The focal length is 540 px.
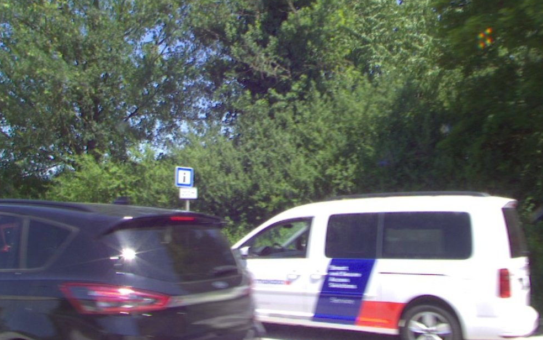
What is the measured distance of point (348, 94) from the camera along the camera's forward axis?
18358mm

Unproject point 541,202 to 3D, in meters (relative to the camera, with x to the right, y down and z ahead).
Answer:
(6.04, 0.71, 12.47)

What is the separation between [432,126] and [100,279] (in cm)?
1212

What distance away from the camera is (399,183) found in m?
14.0

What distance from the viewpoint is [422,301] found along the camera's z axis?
632cm

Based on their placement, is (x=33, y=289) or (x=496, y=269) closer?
(x=33, y=289)

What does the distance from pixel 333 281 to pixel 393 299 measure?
0.74 meters

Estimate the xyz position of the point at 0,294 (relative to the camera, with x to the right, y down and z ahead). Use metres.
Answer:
(-1.80, 0.79, 3.46)

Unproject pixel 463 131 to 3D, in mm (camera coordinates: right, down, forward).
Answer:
(4541, -863, 13268)

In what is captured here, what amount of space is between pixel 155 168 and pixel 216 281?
1330 centimetres

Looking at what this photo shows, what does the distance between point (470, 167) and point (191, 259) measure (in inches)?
394

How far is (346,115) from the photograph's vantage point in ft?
47.8

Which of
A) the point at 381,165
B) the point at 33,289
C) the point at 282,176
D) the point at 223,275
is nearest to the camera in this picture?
the point at 33,289

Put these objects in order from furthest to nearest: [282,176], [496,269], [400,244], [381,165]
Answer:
[282,176] > [381,165] > [400,244] > [496,269]

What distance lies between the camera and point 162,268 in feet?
11.3

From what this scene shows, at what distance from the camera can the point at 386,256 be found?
636 centimetres

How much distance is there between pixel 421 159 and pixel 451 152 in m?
0.78

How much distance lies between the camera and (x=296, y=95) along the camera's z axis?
56.7 ft

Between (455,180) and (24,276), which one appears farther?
(455,180)

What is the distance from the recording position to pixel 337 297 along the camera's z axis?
657cm

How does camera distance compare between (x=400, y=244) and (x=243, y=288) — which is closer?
(x=243, y=288)

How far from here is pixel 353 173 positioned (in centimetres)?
1411

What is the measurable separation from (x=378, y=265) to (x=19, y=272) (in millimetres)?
4125
